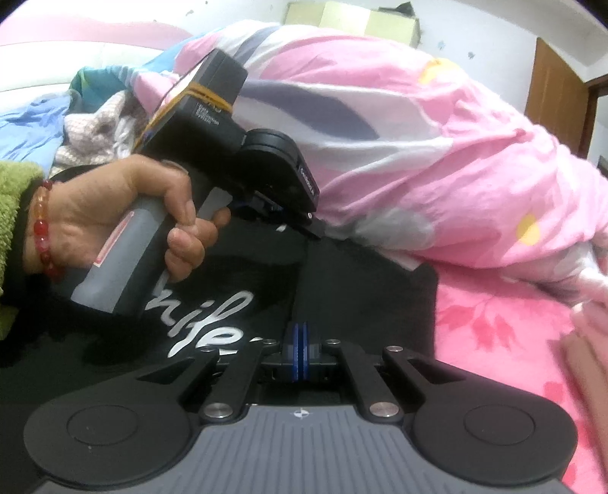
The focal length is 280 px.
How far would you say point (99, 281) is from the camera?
0.11 m

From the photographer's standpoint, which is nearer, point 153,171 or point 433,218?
point 153,171

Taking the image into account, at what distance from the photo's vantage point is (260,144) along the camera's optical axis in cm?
14.8

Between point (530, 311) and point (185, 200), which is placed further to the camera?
point (530, 311)

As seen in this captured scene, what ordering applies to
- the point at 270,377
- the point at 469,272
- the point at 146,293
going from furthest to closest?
the point at 469,272, the point at 146,293, the point at 270,377

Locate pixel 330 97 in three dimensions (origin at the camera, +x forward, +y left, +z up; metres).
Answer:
(0.309, -0.032, 0.200)

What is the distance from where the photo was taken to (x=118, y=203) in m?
0.13

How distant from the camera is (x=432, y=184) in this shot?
0.30m

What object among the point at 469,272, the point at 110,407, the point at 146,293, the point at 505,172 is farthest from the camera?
the point at 469,272

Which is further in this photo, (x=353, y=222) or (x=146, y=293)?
(x=353, y=222)

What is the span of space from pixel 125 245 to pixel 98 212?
0.03 meters

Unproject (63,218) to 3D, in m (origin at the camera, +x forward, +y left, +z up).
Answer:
(0.116, 0.135, 0.023)

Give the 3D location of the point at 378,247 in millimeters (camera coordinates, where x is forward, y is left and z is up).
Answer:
(356, -95, 16)

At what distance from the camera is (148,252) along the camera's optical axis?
0.14m

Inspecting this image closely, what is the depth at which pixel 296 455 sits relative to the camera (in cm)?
4.5

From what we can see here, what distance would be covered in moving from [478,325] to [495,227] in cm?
12.8

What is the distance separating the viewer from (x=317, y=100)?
1.030 ft

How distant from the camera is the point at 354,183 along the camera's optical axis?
0.33 metres

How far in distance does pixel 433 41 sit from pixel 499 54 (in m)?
0.50

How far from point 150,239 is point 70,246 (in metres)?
0.05

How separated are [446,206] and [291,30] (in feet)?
1.14

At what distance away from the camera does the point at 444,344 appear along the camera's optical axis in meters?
0.22

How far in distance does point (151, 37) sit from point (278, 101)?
3.519ft
